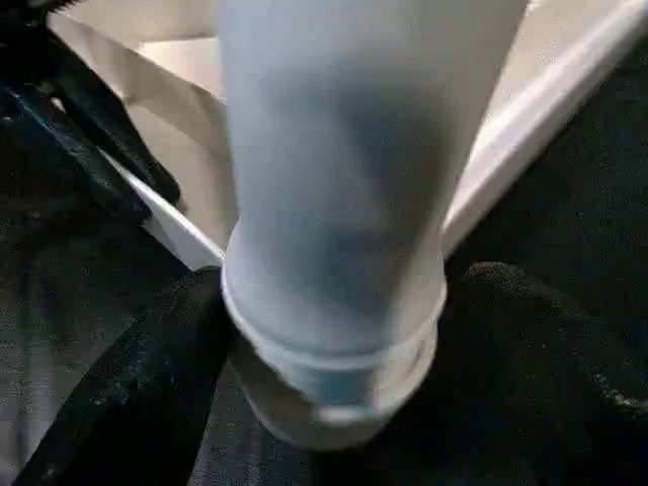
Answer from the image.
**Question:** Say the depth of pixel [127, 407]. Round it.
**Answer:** The depth of pixel [127, 407] is 2 inches.

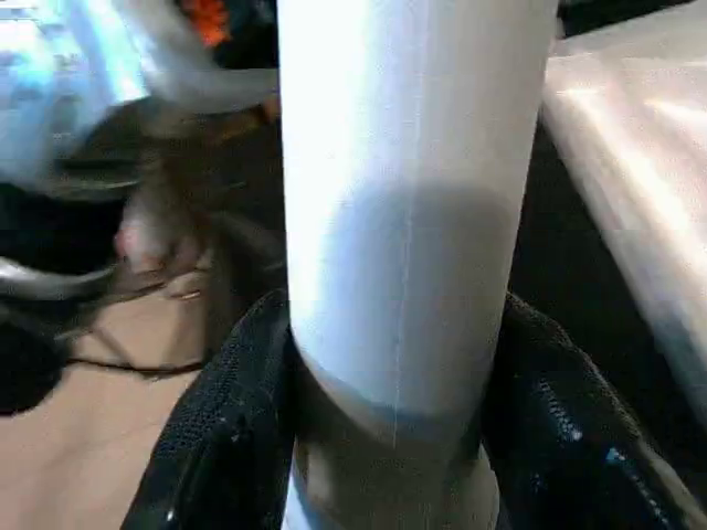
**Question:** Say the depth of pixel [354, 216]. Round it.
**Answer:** The depth of pixel [354, 216] is 3 inches.

